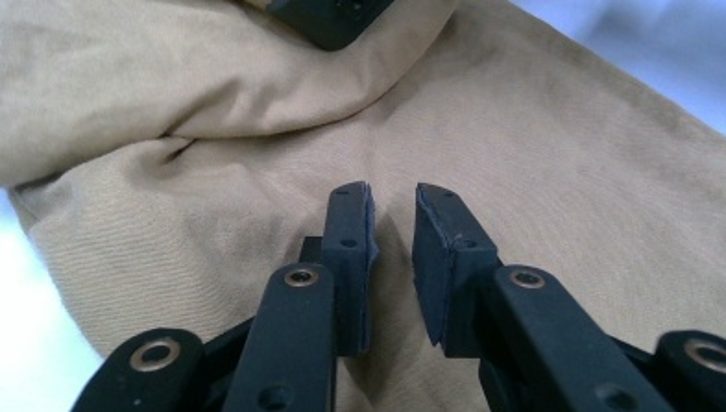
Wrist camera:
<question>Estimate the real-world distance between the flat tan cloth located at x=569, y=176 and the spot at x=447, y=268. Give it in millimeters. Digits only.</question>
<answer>79</answer>
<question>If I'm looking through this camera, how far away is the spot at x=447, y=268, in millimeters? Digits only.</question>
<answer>77</answer>
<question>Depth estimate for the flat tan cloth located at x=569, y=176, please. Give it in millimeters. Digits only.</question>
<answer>133</answer>
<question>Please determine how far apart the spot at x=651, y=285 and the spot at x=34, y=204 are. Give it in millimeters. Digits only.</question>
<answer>164</answer>
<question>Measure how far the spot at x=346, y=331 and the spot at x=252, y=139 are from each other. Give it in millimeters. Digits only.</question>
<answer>63</answer>
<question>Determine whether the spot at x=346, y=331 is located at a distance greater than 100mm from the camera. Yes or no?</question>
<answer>no</answer>
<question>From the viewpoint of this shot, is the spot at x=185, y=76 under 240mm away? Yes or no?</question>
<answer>yes</answer>
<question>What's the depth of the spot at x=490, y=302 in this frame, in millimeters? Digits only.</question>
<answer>70</answer>
